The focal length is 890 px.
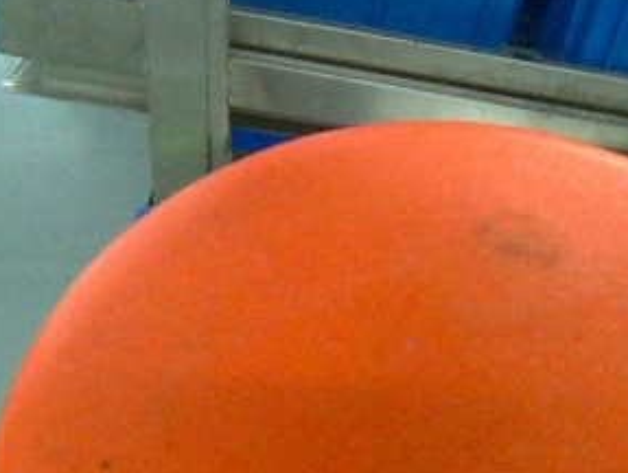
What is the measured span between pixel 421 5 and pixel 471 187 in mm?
787

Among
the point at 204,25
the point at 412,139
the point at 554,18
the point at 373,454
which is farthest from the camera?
the point at 554,18

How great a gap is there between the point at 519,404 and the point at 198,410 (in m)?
0.03

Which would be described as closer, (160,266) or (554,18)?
(160,266)

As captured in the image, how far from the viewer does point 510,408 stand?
0.07 m

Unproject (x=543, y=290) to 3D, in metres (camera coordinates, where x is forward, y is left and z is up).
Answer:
(0.074, -0.019, -0.005)

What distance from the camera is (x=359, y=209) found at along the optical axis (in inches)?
3.14

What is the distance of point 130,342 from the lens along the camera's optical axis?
0.239 ft

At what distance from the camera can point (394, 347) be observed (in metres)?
0.07

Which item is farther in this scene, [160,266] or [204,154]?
[204,154]

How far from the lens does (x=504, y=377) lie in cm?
6.9

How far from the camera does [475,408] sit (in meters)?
0.07

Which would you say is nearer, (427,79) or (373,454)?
(373,454)

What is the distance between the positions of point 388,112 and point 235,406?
26.82 inches

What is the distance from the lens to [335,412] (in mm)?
68

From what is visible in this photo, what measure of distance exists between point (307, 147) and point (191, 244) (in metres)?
0.02

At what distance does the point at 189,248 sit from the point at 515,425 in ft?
0.10

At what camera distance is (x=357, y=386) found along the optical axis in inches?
2.72

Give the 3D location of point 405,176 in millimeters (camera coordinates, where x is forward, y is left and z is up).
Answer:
(83, -8, 6)

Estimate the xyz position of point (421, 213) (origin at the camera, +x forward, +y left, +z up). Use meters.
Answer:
(0.080, -0.009, 0.002)

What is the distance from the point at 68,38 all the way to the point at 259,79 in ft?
0.53

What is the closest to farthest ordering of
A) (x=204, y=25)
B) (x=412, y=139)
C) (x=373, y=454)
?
(x=373, y=454) → (x=412, y=139) → (x=204, y=25)

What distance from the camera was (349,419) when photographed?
0.07 m
